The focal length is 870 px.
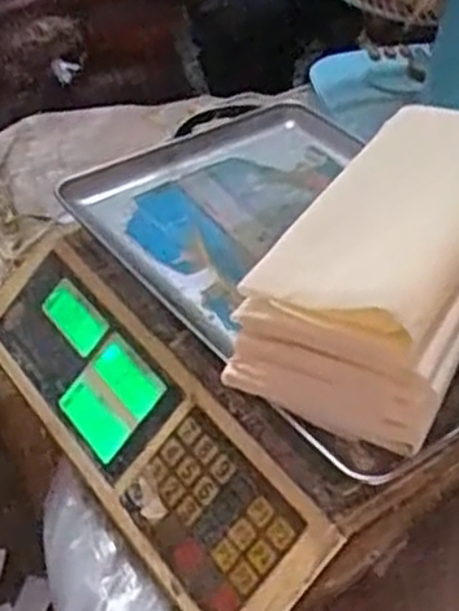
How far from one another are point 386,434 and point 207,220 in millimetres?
228

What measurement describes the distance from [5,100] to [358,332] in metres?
1.56

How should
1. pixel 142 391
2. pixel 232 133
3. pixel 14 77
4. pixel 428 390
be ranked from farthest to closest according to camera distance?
pixel 14 77 > pixel 232 133 > pixel 142 391 > pixel 428 390

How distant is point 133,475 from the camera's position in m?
0.53

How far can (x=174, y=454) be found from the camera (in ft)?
1.72

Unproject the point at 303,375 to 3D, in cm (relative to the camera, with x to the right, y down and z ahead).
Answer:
(4.0, 3.8, 47.1)

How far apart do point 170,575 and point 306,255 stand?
7.76 inches

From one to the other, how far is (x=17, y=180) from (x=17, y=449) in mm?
449

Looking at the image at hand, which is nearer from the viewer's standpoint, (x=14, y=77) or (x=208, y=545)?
(x=208, y=545)

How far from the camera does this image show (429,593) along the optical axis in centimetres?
51.5

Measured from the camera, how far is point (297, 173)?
26.54 inches

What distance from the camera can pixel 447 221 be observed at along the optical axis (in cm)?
48.9

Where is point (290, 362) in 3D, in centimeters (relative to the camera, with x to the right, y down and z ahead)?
(3.3, 3.1, 47.3)

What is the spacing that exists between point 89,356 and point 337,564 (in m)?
0.22

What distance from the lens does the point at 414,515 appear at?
1.590 feet

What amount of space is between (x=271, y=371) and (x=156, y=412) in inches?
4.04

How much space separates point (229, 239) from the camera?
60.7 centimetres

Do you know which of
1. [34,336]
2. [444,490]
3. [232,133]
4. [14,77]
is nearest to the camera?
[444,490]

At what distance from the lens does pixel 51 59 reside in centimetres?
169.0

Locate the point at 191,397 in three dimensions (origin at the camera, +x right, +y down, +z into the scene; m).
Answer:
(-0.023, 0.056, 0.533)

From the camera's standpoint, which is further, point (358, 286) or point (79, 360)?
point (79, 360)

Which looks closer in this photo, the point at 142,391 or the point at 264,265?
the point at 264,265

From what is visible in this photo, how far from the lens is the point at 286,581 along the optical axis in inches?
18.00
